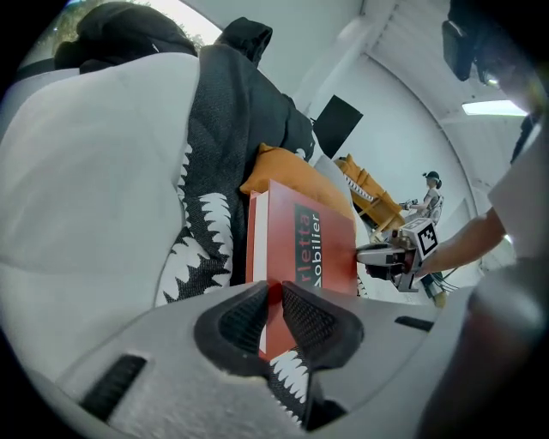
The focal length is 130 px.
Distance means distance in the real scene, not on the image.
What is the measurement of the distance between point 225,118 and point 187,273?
25.3 centimetres

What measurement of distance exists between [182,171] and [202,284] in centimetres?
16.3

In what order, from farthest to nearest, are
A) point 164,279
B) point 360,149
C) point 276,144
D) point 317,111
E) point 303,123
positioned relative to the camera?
point 360,149
point 317,111
point 303,123
point 276,144
point 164,279

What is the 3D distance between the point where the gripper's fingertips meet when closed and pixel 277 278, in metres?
0.004

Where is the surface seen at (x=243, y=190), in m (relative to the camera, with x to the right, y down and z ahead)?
(-0.054, -0.053, 0.228)

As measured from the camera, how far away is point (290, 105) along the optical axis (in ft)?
1.242

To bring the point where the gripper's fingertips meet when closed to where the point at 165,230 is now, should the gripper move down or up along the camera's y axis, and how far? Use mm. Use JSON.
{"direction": "up", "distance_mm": 42}

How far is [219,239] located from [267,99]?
1.212 ft

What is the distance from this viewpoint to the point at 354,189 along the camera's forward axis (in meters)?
1.812

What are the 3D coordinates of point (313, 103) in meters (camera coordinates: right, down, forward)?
(0.529, -1.534, 1.320)

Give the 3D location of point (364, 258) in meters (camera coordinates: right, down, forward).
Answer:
(0.189, 0.079, 0.229)

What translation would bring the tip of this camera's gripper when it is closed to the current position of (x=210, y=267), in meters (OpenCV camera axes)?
(-0.072, -0.004, 0.011)

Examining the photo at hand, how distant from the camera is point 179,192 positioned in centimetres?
17.3

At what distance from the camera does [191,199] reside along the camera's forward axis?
168 millimetres

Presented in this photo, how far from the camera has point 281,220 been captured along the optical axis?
122mm

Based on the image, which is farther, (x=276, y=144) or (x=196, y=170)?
(x=276, y=144)

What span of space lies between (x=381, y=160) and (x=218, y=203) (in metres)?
3.006

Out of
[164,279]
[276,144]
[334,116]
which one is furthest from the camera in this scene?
[334,116]

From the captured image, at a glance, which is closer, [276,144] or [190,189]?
[190,189]

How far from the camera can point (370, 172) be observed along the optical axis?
2120mm

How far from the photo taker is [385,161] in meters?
1.921

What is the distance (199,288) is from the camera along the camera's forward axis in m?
0.106

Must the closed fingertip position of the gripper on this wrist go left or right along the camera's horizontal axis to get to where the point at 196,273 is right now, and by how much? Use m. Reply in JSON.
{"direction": "left", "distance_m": 0.083}

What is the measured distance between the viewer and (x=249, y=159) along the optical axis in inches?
11.63

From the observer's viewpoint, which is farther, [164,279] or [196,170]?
[196,170]

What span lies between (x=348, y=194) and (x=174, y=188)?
601mm

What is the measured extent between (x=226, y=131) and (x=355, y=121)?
1530 mm
